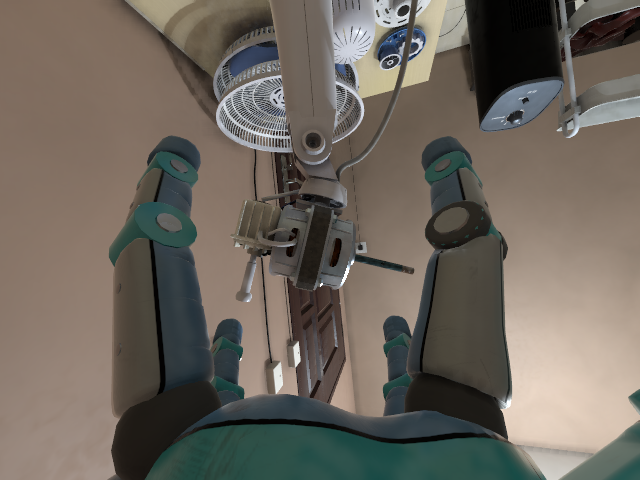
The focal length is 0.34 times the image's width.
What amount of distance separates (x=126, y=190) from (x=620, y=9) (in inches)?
65.87

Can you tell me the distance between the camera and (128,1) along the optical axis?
0.419 metres

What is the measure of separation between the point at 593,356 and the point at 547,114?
1.534 meters

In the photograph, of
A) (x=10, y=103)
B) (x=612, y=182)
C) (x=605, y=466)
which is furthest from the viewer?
(x=612, y=182)

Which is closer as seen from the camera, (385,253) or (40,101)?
(40,101)

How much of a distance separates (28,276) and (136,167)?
218 mm

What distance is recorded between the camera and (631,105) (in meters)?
1.049

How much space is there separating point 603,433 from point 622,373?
1.287 feet

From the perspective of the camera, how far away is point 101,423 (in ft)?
1.095

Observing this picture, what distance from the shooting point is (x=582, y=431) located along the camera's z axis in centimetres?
150.4

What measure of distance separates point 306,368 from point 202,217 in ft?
2.644

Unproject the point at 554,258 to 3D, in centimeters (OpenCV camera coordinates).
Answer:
(149.0, 11.8, 153.3)

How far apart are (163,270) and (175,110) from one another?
0.604m

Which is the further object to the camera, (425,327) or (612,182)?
(612,182)

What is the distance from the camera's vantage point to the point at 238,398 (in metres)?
0.102

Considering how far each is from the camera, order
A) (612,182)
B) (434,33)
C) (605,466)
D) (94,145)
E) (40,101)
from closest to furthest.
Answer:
1. (605,466)
2. (40,101)
3. (94,145)
4. (434,33)
5. (612,182)

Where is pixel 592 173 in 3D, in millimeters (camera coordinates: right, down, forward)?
(1665, -406, 1474)

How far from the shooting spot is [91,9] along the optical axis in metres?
0.375

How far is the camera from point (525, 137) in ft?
5.144

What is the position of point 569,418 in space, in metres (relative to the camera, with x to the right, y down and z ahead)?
(1.574, 1.126, 1.522)

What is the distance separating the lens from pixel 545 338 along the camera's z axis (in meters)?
1.552

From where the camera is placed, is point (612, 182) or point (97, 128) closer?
point (97, 128)

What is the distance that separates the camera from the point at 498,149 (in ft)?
5.285
